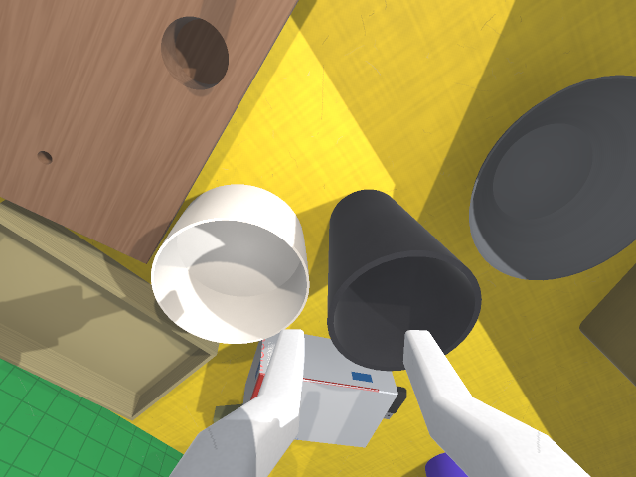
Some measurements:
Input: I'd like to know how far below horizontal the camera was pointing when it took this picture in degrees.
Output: About 60°
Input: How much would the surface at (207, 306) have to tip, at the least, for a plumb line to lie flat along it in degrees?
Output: About 1°
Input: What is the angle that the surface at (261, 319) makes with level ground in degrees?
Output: About 89°
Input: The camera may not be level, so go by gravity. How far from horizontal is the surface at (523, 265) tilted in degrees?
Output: About 53°
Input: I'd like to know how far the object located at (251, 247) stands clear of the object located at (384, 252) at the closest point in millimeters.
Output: About 12 millimeters
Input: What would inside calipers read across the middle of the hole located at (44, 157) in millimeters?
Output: About 7 millimeters
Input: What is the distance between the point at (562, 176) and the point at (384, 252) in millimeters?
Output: About 162 millimeters
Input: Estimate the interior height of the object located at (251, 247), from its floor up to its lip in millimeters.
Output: About 44 millimeters
